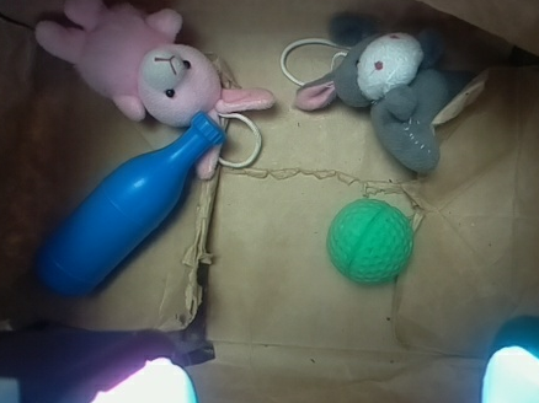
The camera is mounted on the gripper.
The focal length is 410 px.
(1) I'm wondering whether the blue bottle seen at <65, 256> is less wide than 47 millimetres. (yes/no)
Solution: Yes
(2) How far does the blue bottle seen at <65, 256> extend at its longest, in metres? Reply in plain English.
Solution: The estimate for the length of the blue bottle seen at <65, 256> is 0.11 metres.
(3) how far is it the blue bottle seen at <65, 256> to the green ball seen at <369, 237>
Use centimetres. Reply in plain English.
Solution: Between the blue bottle seen at <65, 256> and the green ball seen at <369, 237>, the distance is 14 centimetres.
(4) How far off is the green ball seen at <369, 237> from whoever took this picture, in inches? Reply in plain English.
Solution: In camera coordinates, the green ball seen at <369, 237> has a depth of 7 inches.
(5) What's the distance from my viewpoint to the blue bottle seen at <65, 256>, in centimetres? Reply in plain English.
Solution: Relative to the camera, the blue bottle seen at <65, 256> sits at a depth of 18 centimetres.
